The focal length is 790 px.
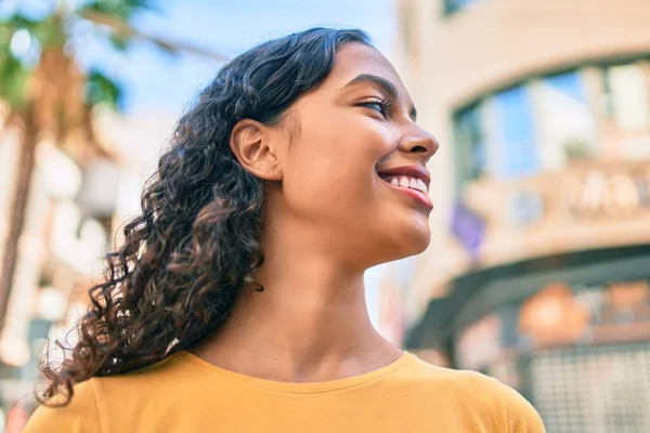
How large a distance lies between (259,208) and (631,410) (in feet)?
45.5

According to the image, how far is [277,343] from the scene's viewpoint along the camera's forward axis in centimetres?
192

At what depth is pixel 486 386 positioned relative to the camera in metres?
1.94

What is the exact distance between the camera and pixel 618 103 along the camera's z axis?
1500 cm

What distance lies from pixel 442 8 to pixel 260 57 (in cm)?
1701

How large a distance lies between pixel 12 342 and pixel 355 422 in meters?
21.5

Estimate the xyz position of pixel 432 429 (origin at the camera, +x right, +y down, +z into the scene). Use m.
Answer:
(0.25, 0.48, 1.79)

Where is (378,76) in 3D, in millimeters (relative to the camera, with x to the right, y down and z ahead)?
(142, -371, 2086)

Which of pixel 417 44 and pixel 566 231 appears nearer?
pixel 566 231

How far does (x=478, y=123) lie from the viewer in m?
16.9

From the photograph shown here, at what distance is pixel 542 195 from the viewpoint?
590 inches

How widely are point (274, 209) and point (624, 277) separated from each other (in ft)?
45.2

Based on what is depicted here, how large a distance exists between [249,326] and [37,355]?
677 millimetres

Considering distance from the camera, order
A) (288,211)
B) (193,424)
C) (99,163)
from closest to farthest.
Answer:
(193,424) → (288,211) → (99,163)

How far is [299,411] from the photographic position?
1.75m

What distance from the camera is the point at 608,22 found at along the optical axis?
15219mm

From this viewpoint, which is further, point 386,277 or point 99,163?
point 386,277

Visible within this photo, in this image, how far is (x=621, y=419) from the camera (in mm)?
14273

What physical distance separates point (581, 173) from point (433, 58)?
5.12 m

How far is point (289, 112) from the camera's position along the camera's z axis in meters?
2.08

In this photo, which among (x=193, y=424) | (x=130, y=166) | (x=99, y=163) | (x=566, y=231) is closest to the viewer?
(x=193, y=424)

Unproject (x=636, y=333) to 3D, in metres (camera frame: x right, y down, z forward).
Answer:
(5.61, 2.12, 14.23)

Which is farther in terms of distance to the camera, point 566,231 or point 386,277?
point 386,277
